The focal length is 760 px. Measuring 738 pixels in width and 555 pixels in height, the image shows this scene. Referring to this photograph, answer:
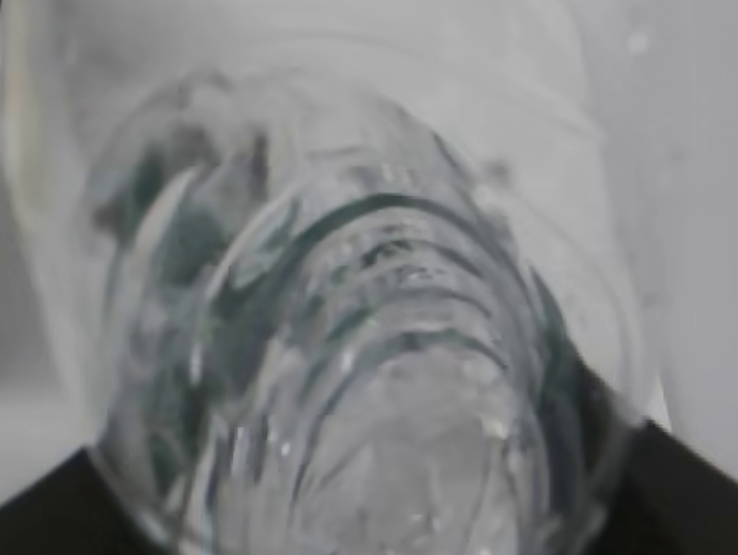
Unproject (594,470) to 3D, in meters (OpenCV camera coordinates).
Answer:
(0.025, 0.021, 0.086)

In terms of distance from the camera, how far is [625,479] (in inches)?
3.11

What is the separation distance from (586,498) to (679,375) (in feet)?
1.388

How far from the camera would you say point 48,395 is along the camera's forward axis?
0.251 meters

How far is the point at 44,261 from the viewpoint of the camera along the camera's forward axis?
10.02 inches

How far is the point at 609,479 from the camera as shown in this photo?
82 millimetres

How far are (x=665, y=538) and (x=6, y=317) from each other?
229 millimetres

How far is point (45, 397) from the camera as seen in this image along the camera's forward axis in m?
0.250

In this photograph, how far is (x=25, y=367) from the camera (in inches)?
9.77

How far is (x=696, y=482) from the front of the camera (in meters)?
0.078

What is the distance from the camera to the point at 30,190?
0.259 m

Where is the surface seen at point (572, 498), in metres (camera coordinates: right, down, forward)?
(0.024, 0.026, 0.093)

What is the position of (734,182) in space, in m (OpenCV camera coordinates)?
(0.204, -0.053, 0.422)

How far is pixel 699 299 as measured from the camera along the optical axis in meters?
0.452
